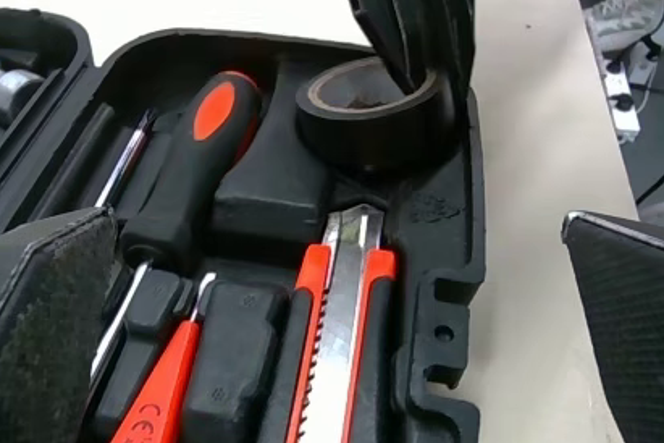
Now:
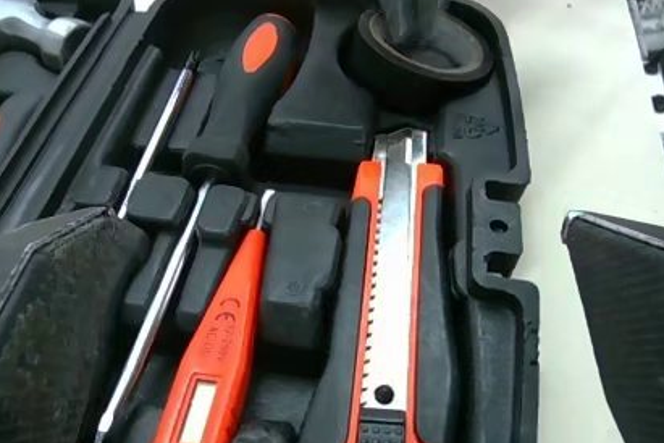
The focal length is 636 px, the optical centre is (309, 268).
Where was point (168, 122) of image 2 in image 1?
[115, 188]
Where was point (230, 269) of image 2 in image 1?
[155, 368]
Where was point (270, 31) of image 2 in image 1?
[228, 92]
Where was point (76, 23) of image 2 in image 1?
[28, 77]
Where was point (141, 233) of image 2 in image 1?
hidden
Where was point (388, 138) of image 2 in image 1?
[342, 216]
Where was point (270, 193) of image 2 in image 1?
[209, 278]
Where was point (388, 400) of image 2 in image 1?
out of view
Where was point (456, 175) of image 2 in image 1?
[408, 265]
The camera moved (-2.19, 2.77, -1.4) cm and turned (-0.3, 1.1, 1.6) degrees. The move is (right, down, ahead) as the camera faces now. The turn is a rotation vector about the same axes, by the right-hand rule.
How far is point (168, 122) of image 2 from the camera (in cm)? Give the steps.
Match in image 1: (115, 188)
Lens distortion: small
With the camera's turn undone = (115, 188) rotated by (0.3, -1.1, -1.6) degrees = (99, 190)
Parallax in x = 99 - 168 = -69 px
Pixels from centre = 99 - 309 = -210 px
Depth = (focal length * move right - pixels from centre * move ahead) / parallax = (636 * (-2.19) - (-210) * (-1.4)) / (-69) = (-1392.84 - 294) / (-69) = -1686.84 / (-69) = 24.4 cm
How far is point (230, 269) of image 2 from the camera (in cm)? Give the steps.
Match in image 1: (155, 368)
Lens distortion: small
With the camera's turn undone = (155, 368) rotated by (0.3, -1.1, -1.6) degrees = (145, 370)
Parallax in y = 370 - 269 = 101 px
Pixels from centre = 370 - 268 = 102 px
Depth = (focal length * move down - pixels from centre * move ahead) / parallax = (636 * 2.77 - 102 * (-1.4)) / 101 = (1761.72 - (-142.8)) / 101 = 1904.52 / 101 = 18.9 cm
